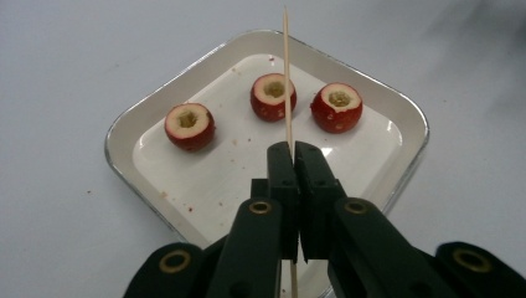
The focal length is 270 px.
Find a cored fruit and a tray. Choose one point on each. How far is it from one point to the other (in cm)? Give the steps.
Cored fruit: pixel (336, 106), depth ~ 16.3 cm
Tray: pixel (192, 185), depth ~ 15.6 cm
Difference in the image plane ~ 9.7 cm
Depth difference = 16.3 - 15.6 = 0.7 cm
Distance = sqrt(difference in the image plane**2 + depth difference**2) = sqrt(9.7**2 + 0.7**2) = 9.7 cm
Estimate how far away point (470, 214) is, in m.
0.15
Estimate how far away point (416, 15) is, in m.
0.25
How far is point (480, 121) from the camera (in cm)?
18.1
